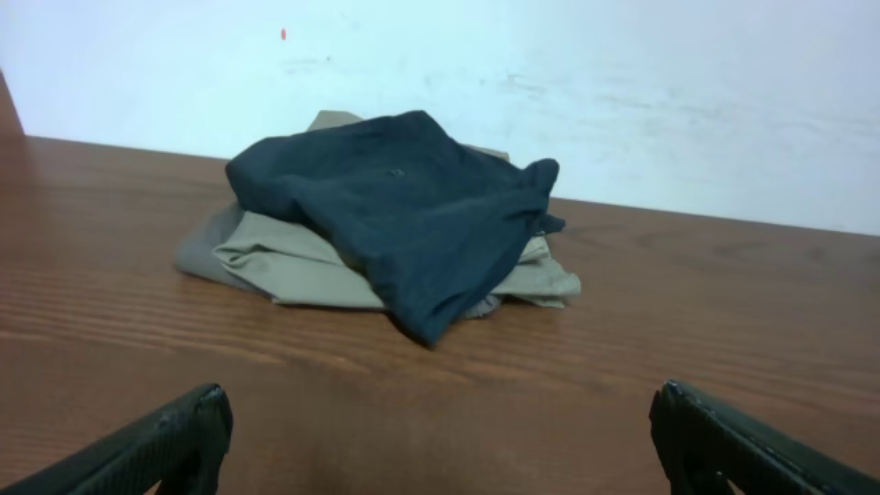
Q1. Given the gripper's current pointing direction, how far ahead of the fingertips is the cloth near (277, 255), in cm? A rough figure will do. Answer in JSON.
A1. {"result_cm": 25}

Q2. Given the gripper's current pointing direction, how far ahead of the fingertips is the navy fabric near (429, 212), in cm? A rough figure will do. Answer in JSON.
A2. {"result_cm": 28}

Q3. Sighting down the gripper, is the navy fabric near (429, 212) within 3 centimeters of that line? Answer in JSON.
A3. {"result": false}

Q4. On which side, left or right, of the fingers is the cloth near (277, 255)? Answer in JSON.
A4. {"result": "left"}

